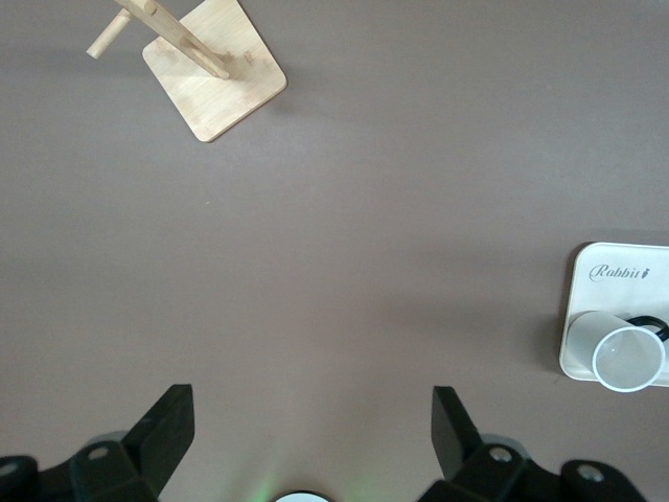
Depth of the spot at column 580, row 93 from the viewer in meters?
0.58 metres
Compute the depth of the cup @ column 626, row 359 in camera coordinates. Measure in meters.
0.61 metres
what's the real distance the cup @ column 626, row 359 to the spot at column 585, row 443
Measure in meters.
0.17 metres
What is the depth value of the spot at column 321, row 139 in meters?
0.61 metres
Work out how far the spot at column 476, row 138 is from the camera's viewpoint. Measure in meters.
0.60 metres
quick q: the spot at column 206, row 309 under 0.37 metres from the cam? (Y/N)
N
